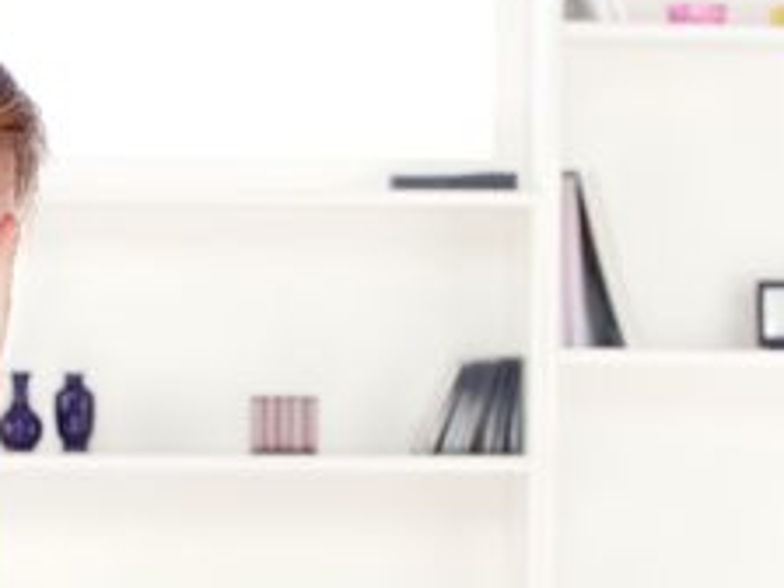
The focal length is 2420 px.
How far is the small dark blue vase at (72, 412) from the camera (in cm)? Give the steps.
Opposite edges: (74, 371), (74, 452)
Physical size ~ 12.8 cm
Size in pixels = 452 - 371 = 81 px
Distance from the camera = focal length * physical size / size in pixels = 2420 * 12.8 / 81 = 382.4 cm
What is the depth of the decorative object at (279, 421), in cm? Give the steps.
Opposite edges: (249, 424), (318, 424)
Physical size ~ 10.8 cm
Size in pixels = 318 - 249 = 69 px
Distance from the camera = focal length * physical size / size in pixels = 2420 * 10.8 / 69 = 378.8 cm
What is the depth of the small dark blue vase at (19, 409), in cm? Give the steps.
Opposite edges: (20, 370), (19, 452)
Physical size ~ 12.9 cm
Size in pixels = sqrt((20 - 19)**2 + (452 - 370)**2) = 82 px
Distance from the camera = focal length * physical size / size in pixels = 2420 * 12.9 / 82 = 380.7 cm
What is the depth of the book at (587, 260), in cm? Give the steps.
Opposite edges: (563, 173), (607, 349)
Physical size ~ 28.2 cm
Size in pixels = sqrt((607 - 563)**2 + (349 - 173)**2) = 181 px
Distance from the camera = focal length * physical size / size in pixels = 2420 * 28.2 / 181 = 377.0 cm
